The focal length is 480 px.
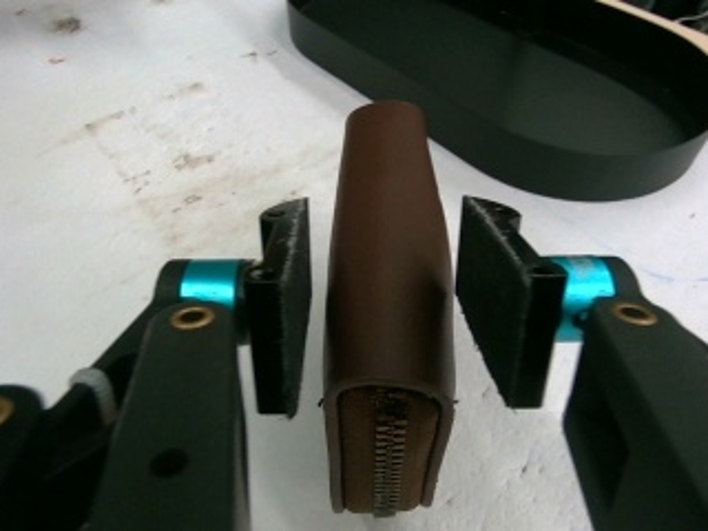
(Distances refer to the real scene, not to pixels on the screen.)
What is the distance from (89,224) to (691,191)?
0.298 m

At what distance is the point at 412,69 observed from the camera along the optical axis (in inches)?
12.27

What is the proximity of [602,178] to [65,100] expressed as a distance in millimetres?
312

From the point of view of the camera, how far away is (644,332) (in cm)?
7.1

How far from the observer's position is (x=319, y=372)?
180mm

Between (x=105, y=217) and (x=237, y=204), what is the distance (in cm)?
6.5

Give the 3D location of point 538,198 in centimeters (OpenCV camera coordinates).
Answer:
(9.1, -3.3, 23.8)

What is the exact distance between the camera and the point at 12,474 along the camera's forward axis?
0.050 meters

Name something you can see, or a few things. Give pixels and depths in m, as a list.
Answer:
- brown leather zip wallet (388, 275): 0.102 m
- tray (545, 167): 0.229 m

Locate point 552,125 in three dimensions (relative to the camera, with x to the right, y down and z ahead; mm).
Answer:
(111, -79, 271)

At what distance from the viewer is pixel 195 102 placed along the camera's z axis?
293mm

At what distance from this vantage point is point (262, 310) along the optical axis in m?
0.083

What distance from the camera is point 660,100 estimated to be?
0.944 ft

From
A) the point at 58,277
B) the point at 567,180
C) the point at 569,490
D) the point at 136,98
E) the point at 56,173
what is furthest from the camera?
the point at 136,98

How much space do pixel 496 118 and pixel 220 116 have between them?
162mm

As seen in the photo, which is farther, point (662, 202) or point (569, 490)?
point (662, 202)

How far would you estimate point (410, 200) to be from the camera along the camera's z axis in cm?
12.4

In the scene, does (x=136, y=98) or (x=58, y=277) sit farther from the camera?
(x=136, y=98)
